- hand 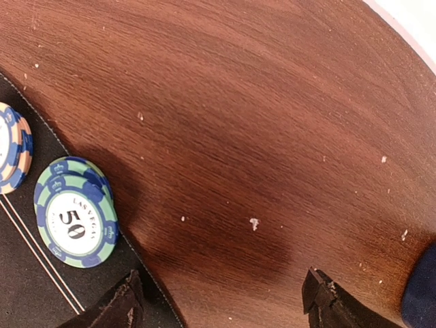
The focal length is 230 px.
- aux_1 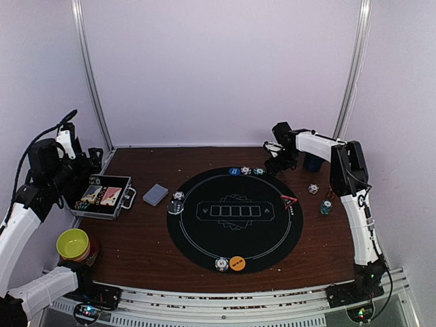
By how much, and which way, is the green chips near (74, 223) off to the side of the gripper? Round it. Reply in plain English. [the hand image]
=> The lateral shift required before the jaws line up with the green chips near (74, 223) is 6 centimeters left.
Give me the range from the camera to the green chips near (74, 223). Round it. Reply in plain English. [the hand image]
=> The camera sees the green chips near (74, 223) at a depth of 8 centimeters.
